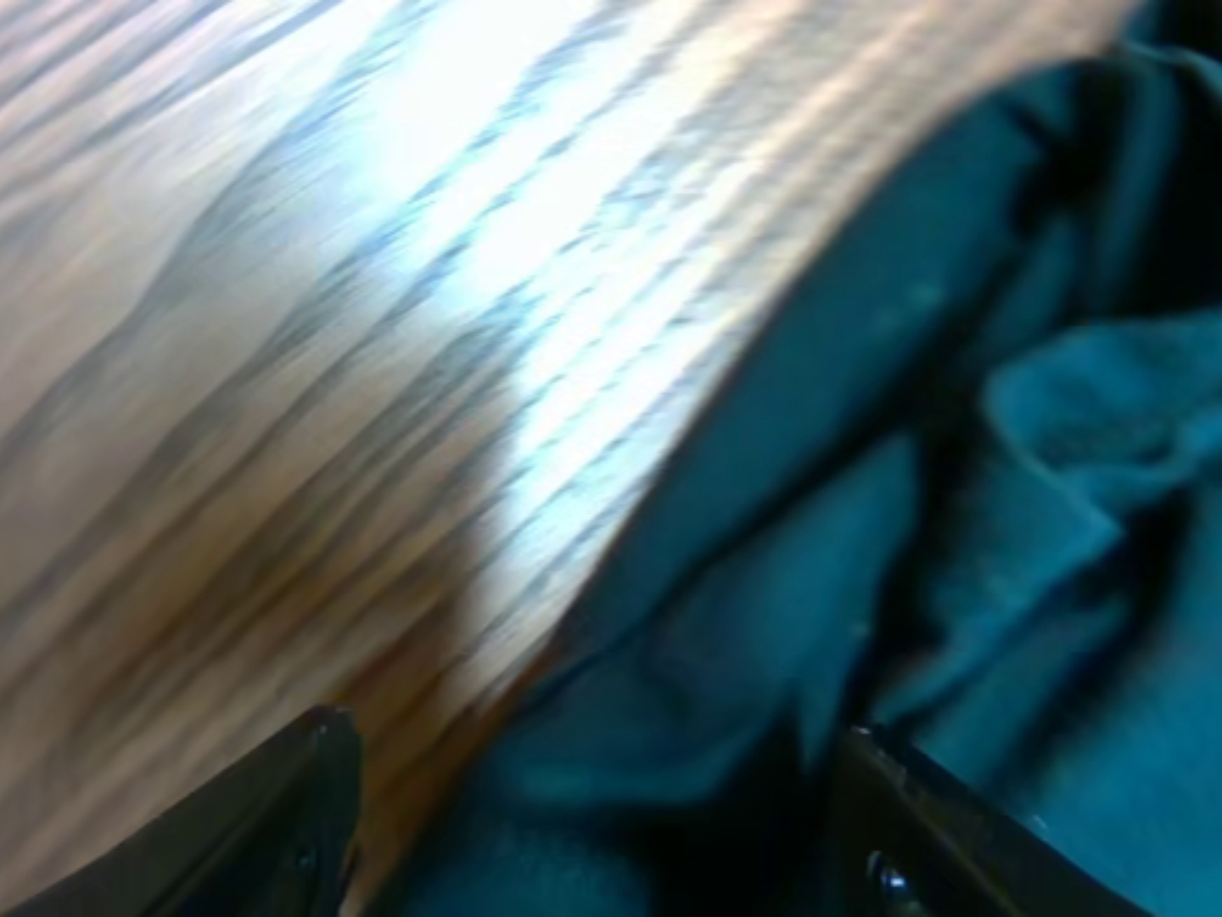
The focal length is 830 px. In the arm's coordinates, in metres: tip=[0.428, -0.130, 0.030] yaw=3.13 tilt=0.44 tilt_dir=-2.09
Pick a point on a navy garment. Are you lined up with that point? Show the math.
Navy garment: pixel (1022, 533)
Going straight down, the gripper lands at: (544, 653)
Offset right in the image ≈ 0.068 m
Offset up in the image ≈ 0.021 m
Image right, in the arm's axes = (cos(yaw), sin(yaw)) = (cos(3.13), sin(3.13)) = (-1.000, 0.012)
Image up, in the arm's axes = (-sin(yaw), cos(yaw)) = (-0.012, -1.000)
Move = offset right * image right + offset up * image up = 0.068 * (-1.000, 0.012) + 0.021 * (-0.012, -1.000) = (-0.068, -0.020) m
Target = tip + move = (0.428, -0.130) + (-0.068, -0.020) = (0.360, -0.150) m
Length of the move = sqrt((-0.068)^2 + (-0.020)^2) = 0.071 m
Lined up (within 0.02 m)? 0.071 >= 0.02, so no
